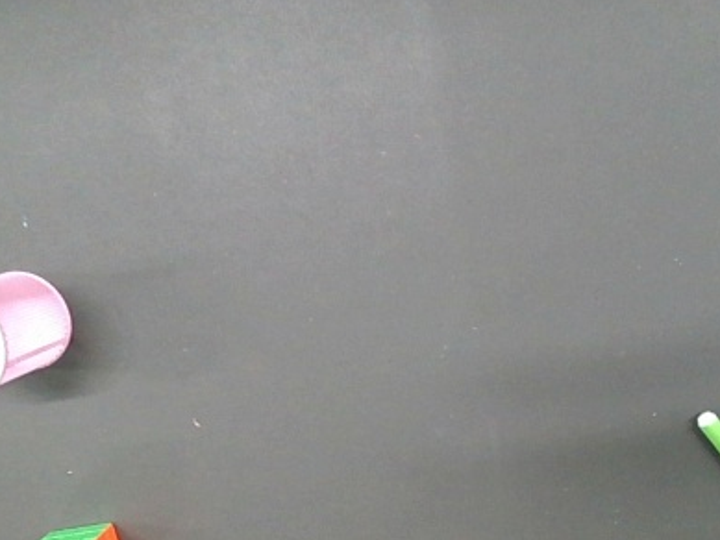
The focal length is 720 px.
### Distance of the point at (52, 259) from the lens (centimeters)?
59.6 centimeters

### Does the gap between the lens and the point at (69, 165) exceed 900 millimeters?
no

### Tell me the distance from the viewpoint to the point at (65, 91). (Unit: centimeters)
57.9 centimeters

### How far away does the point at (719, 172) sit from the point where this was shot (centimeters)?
52.2 centimeters

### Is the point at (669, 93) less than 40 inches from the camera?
yes

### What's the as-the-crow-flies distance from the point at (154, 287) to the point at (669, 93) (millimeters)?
420 millimeters

